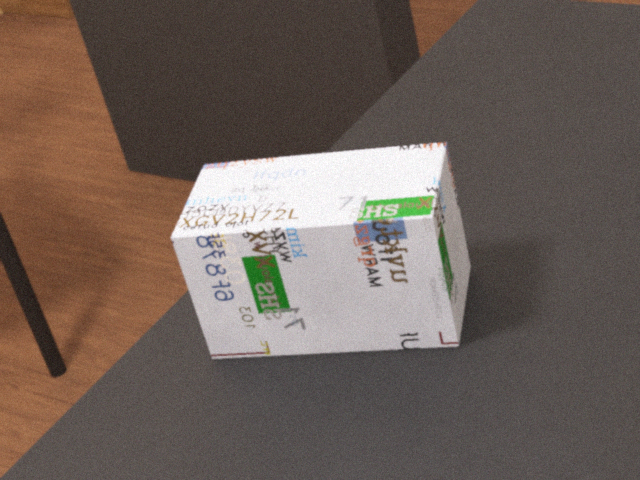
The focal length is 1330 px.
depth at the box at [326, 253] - 2.0 ft
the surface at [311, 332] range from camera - 2.1 ft
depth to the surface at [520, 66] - 2.7 ft
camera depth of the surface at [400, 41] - 7.0 ft
